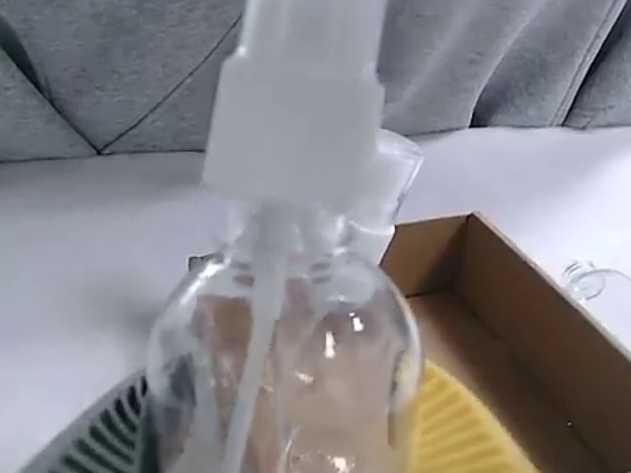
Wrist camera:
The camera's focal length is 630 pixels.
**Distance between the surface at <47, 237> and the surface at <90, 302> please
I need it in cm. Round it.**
approximately 7 cm

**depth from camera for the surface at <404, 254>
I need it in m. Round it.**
approximately 0.34 m

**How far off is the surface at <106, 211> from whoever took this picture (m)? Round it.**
approximately 0.40 m

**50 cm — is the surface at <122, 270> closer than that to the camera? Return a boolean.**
true

